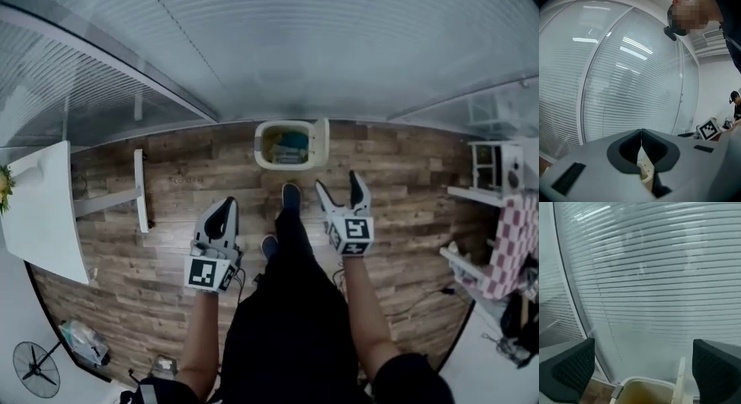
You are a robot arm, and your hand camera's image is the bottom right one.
> How far away from the viewer does the surface at (588, 376) sit? A rough figure will do. Answer in a sentence.
Along the camera's viewing axis, the surface at (588, 376) is 8 cm out.
> Need depth of the surface at (700, 292) from the camera. A rough figure will do. Answer in a sentence.
The depth of the surface at (700, 292) is 34 cm.
> Say whether the surface at (663, 211) sits closer to the lens than the surface at (665, 354) does. Yes or no?
Yes
> Depth ordering question: the surface at (540, 279) in front of the surface at (563, 244) relative to the camera? Yes or no?
No
> depth from camera for the surface at (629, 369)
A rough figure will do. Answer in a sentence.
The distance between the lens and the surface at (629, 369) is 67 cm.
